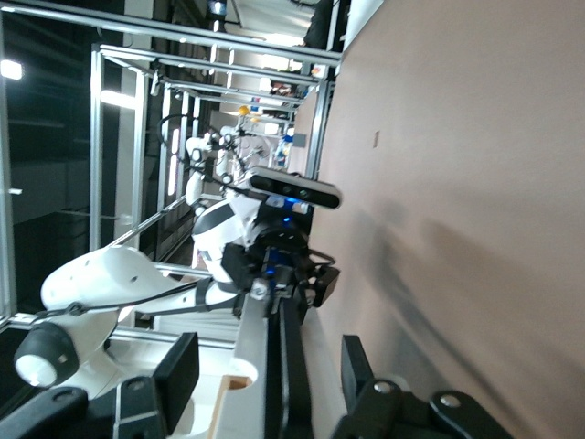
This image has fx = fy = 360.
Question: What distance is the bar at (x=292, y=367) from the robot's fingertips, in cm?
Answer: 1.4

